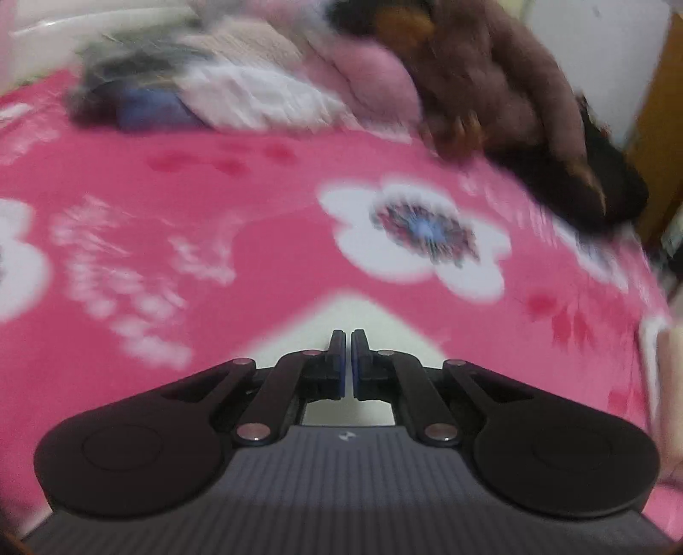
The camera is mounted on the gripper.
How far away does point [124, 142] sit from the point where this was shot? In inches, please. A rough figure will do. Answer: Around 14 inches
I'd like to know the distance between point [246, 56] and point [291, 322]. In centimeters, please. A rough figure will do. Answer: Around 66 centimeters
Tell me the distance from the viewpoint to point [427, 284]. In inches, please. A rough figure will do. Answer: Around 12 inches
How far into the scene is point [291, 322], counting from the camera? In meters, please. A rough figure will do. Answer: Around 0.23 meters
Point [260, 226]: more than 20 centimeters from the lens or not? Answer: Yep
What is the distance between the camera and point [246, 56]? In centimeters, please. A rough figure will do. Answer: Around 59 centimeters
